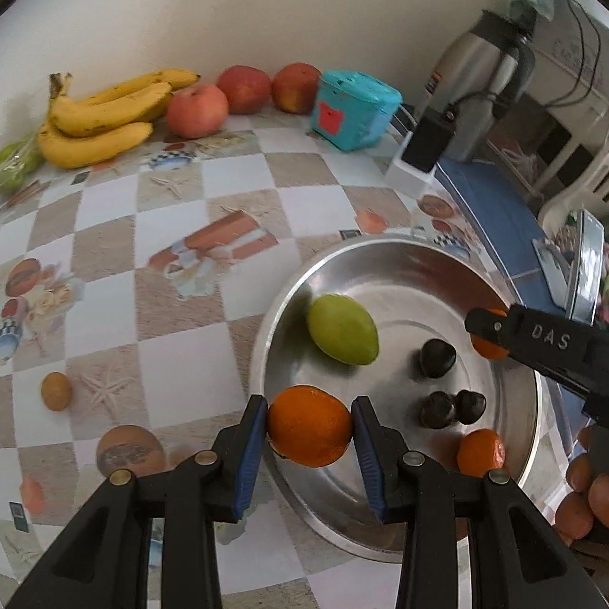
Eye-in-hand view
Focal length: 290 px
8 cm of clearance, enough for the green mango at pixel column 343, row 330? yes
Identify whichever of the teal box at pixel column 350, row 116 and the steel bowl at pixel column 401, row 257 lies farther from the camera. The teal box is further away.
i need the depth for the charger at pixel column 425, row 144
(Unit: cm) Roughly 23.2 cm from the viewpoint.
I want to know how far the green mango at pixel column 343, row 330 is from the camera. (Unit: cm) I'd estimate 17.1 cm.
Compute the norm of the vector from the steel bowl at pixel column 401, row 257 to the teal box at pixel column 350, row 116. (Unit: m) The distance is about 0.175 m.
